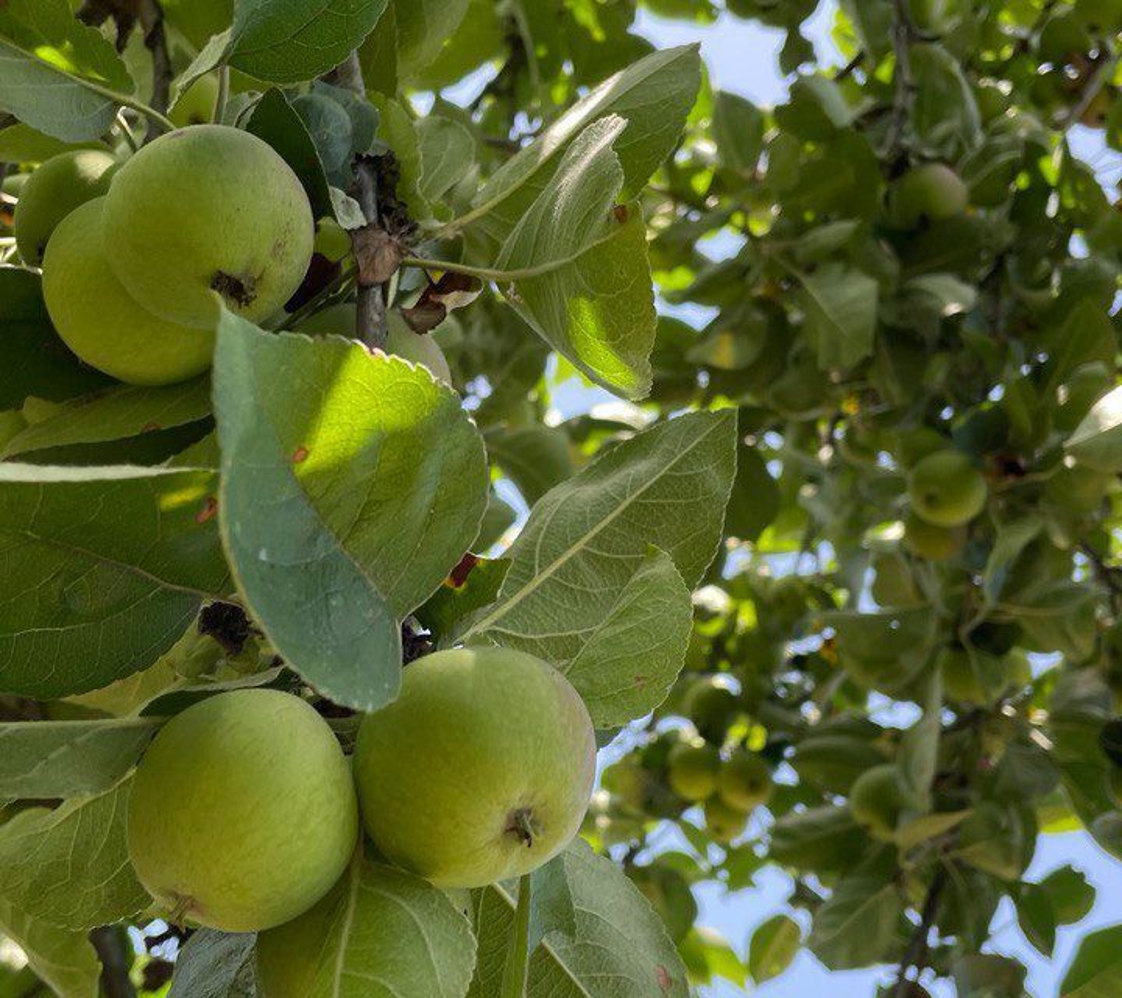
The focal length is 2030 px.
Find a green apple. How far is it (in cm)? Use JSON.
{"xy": [477, 766], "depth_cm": 40.1}
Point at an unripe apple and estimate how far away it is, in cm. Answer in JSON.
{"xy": [243, 811], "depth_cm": 38.9}
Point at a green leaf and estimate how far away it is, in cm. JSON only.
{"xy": [340, 498], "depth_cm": 40.8}
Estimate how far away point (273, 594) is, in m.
0.38
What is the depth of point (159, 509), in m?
0.42
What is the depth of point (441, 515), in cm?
42.7
